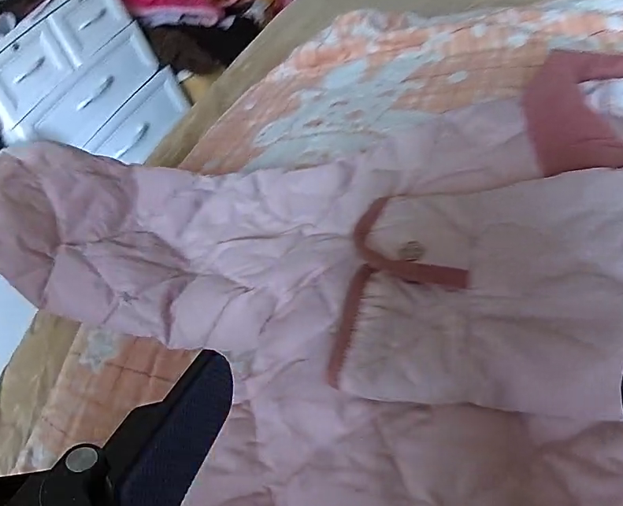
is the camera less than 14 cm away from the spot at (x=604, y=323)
no
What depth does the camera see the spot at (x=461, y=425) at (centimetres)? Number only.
22.9
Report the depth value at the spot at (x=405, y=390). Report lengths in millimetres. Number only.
235
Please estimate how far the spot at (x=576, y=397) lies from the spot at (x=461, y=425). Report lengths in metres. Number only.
0.060
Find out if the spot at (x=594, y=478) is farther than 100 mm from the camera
yes
